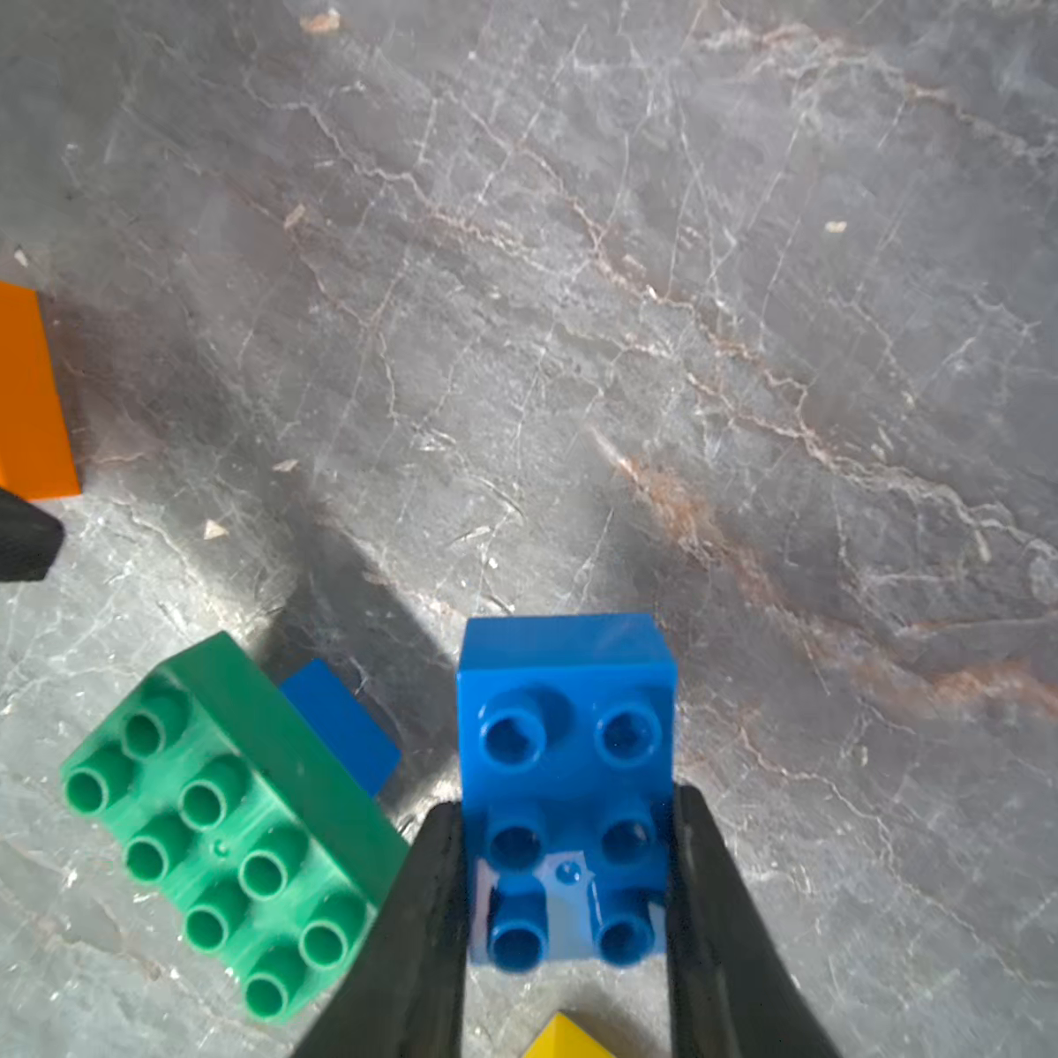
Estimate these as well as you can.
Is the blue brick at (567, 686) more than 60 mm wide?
nope
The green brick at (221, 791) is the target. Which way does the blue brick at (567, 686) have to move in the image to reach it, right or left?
left
